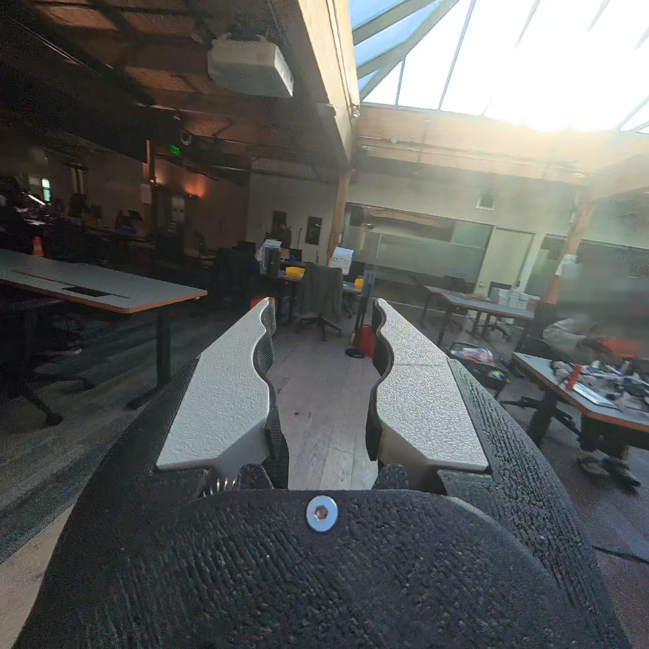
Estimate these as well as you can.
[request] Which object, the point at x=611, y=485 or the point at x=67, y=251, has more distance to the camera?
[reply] The point at x=67, y=251.
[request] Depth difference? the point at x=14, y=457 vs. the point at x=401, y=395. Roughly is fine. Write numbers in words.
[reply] One hundred twenty-five centimetres.
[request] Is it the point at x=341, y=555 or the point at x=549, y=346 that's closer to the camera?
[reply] The point at x=341, y=555.
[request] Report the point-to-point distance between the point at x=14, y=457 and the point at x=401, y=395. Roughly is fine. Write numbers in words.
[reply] Two hundred eight centimetres.
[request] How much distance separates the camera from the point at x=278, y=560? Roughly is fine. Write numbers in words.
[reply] Four centimetres.
